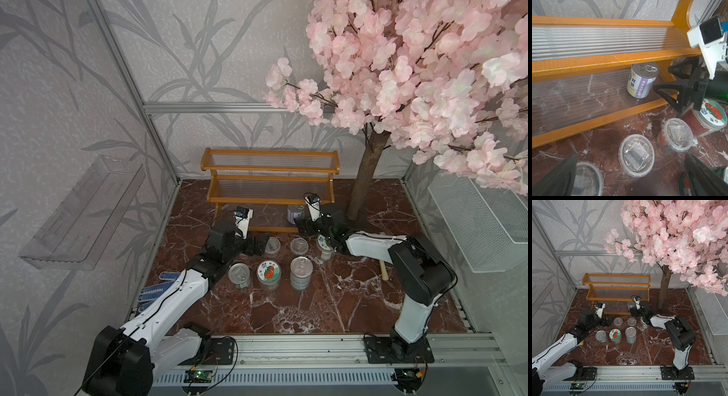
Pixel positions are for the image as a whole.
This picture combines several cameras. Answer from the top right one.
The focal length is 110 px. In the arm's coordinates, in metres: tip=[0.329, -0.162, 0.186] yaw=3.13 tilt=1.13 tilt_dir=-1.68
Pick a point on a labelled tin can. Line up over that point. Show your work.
Labelled tin can: at (642, 81)
Where the gripper would land: (612, 175)
Error right in the picture ≈ 0.052 m
Error up in the picture ≈ 0.186 m
Picture right, in the arm's axes = (cos(yaw), sin(yaw)) = (cos(3.13), sin(3.13)) = (-1.000, 0.012)
Picture up, in the arm's axes = (-sin(yaw), cos(yaw)) = (-0.012, -1.000)
Move = error right · picture right + error up · picture up = 0.052 · (-1.000, 0.012) + 0.186 · (-0.012, -1.000) = (-0.054, -0.185) m
New position = tip + move = (0.329, -0.162) + (-0.054, -0.185) = (0.275, -0.347) m
Length of the move = √((-0.054)² + (-0.185)²) = 0.193 m
Lined up before the move (within 0.02 m)? 0.193 ≥ 0.02, so no
